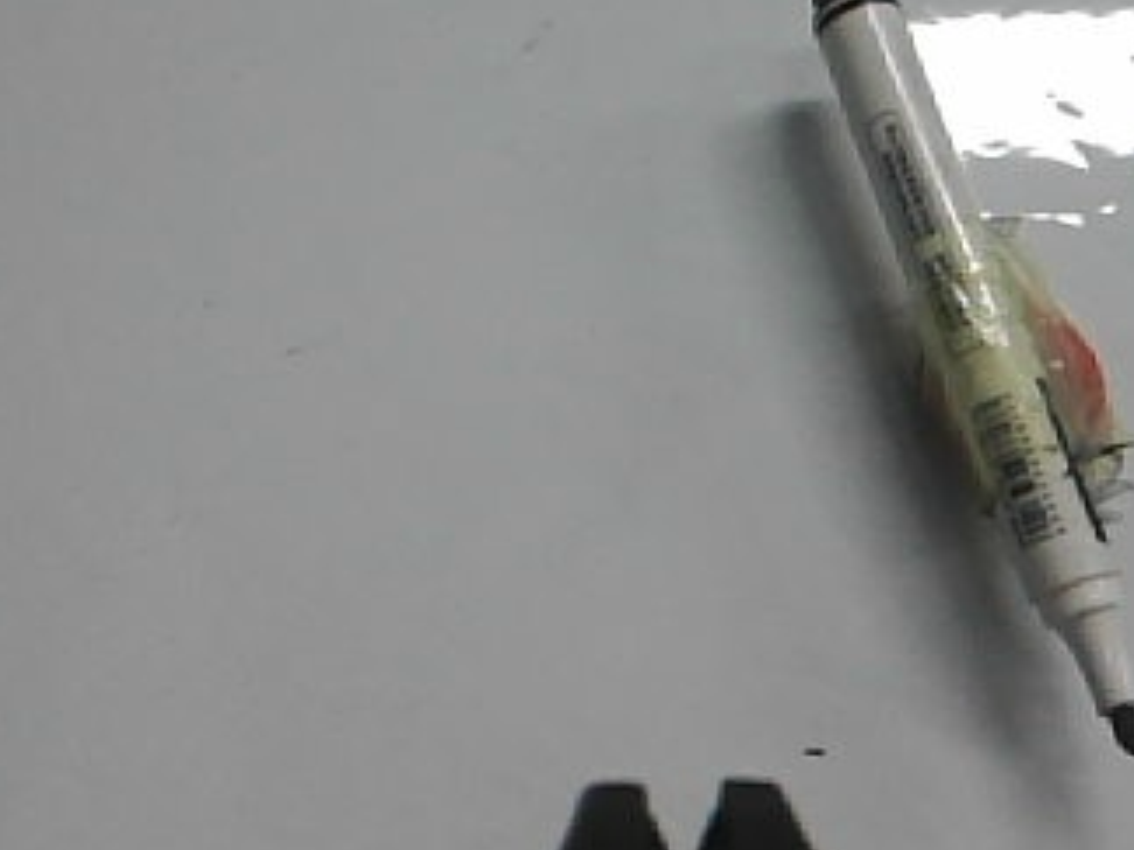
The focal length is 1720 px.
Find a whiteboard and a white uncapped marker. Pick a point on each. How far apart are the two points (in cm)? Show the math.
Whiteboard: at (85, 344), depth: about 29.5 cm
White uncapped marker: at (981, 369), depth: about 26.7 cm
Gap in the image plane: about 14.8 cm
Depth gap = 29.5 - 26.7 = 2.8 cm
Distance = sqrt(gap in the image plane^2 + depth gap^2) = sqrt(14.8^2 + 2.8^2) = 15.1 cm
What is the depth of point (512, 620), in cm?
27.9
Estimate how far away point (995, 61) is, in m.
0.311
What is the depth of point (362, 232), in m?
0.302
